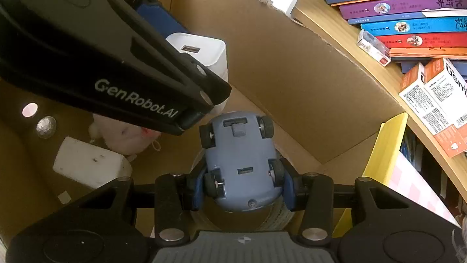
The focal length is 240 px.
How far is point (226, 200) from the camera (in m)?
0.113
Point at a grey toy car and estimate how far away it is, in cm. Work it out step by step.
Pixel: (244, 176)
Edge pixels: (207, 164), (278, 158)
Size in the image = √((278 − 207)² + (164 − 158)²) = 71 px
True size ≈ 3.7 cm
Depth = focal length × true size ÷ size in the image = 240 × 3.7 ÷ 71 = 12.5 cm
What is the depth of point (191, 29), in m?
0.238
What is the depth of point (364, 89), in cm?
15.7
